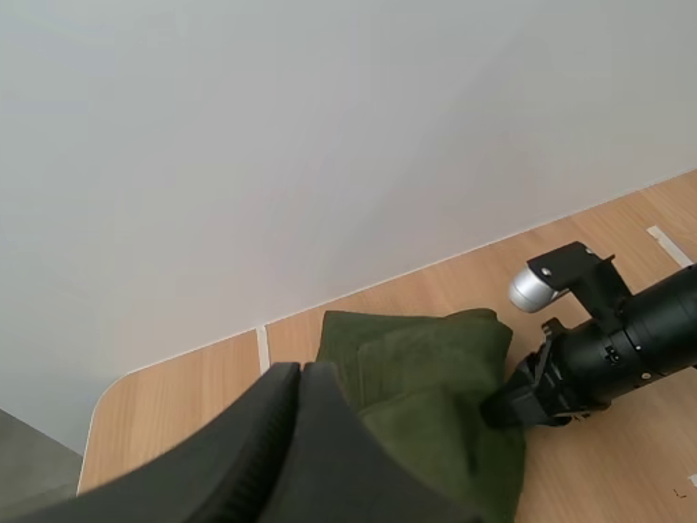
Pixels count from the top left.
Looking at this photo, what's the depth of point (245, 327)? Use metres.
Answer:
0.632 metres
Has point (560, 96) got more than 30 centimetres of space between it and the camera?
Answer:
Yes
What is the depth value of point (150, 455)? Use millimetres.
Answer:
559 millimetres
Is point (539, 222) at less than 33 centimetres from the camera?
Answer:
No
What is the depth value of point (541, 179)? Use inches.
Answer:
22.0 inches
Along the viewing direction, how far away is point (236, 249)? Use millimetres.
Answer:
543 millimetres
